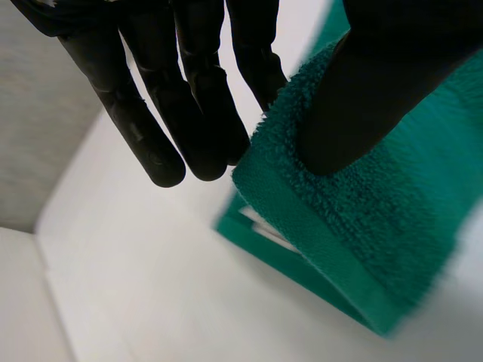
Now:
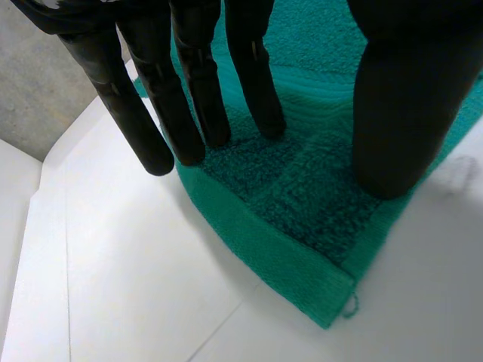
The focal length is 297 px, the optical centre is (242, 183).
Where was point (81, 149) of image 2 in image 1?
[81, 225]
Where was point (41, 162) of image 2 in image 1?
[32, 234]
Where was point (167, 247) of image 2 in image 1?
[190, 301]
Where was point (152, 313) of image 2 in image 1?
[193, 340]
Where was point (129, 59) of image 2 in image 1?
[92, 129]
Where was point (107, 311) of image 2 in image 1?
[162, 345]
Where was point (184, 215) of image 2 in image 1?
[194, 279]
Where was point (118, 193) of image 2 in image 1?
[138, 265]
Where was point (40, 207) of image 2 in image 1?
[62, 280]
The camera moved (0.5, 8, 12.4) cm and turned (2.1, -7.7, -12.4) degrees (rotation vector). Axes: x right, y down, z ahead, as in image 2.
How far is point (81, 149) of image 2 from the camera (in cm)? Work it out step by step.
Same point in image 1: (81, 225)
Lens distortion: small
With the camera's turn undone = (81, 225) rotated by (-2.1, 7.7, 12.4) degrees = (123, 204)
Shift in y = 204 - 149 = 55 px
Pixels from centre = 204 - 183 = 21 px
Depth = (focal length * move down - pixels from centre * move ahead) / shift = (297 * 8 - 21 * 12.4) / 55 = (2376 - 260.4) / 55 = 2115.6 / 55 = 38.5 cm
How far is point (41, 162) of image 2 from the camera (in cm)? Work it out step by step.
Same point in image 1: (32, 234)
Lens distortion: small
With the camera's turn undone = (32, 234) rotated by (-2.1, 7.7, 12.4) degrees = (80, 202)
Shift in y = 202 - 162 = 40 px
Pixels from centre = 202 - 183 = 19 px
Depth = (focal length * move down - pixels from centre * move ahead) / shift = (297 * 8 - 19 * 12.4) / 40 = (2376 - 235.6) / 40 = 2140.4 / 40 = 53.5 cm
